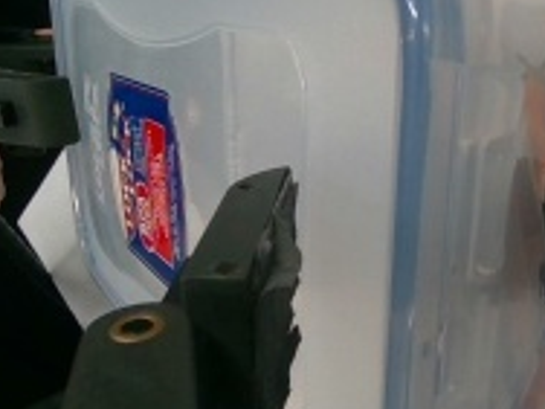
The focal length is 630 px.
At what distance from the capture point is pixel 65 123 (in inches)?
9.90

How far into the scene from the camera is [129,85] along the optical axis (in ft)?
0.703

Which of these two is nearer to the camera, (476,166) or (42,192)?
(476,166)

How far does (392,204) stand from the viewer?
0.282ft

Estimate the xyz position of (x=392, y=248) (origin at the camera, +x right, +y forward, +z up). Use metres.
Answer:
(0.017, 0.088, -0.006)

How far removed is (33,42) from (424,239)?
0.867 ft

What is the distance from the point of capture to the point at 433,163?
0.080m

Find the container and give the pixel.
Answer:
[363, 97]

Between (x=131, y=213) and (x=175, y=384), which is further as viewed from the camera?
(x=131, y=213)

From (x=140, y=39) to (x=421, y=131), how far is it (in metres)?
0.138

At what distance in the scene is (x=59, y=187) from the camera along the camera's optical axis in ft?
1.664

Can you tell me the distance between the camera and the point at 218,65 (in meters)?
0.159

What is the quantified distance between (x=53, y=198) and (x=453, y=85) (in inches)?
18.45

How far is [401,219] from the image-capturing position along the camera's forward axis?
8.5 centimetres

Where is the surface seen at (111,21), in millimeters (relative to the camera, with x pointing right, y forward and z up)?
(-52, 215, 60)

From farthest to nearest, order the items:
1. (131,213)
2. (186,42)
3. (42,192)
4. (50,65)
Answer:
(42,192) > (50,65) > (131,213) > (186,42)

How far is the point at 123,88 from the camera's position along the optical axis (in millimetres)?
218

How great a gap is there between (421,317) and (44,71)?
24.4 cm
